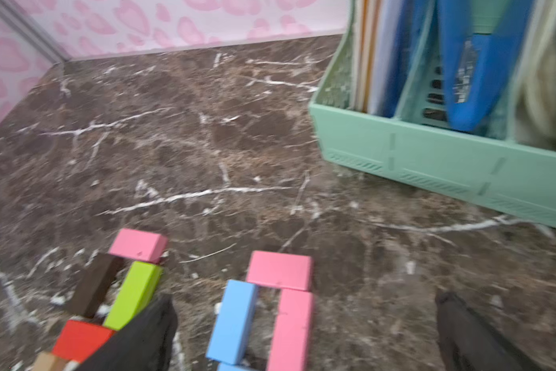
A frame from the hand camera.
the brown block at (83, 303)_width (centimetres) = 3.5
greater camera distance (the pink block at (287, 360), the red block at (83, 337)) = red block
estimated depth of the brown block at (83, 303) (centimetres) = 28.6
